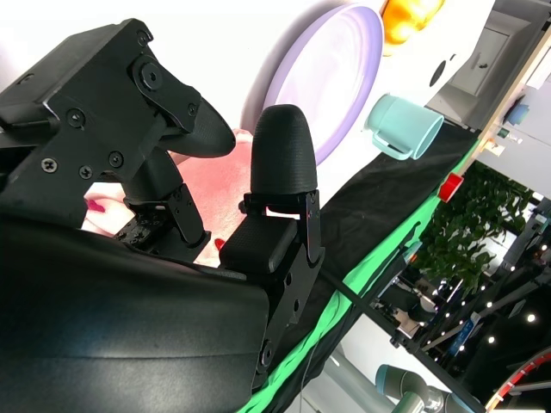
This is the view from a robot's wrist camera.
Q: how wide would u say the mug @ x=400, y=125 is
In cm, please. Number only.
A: 10.6
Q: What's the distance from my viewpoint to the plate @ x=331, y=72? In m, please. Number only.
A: 0.367
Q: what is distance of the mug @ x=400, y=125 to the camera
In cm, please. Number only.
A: 51.1
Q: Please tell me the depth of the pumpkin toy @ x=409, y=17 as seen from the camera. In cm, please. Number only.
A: 37.3
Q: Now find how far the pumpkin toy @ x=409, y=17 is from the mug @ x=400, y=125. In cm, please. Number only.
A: 16.8
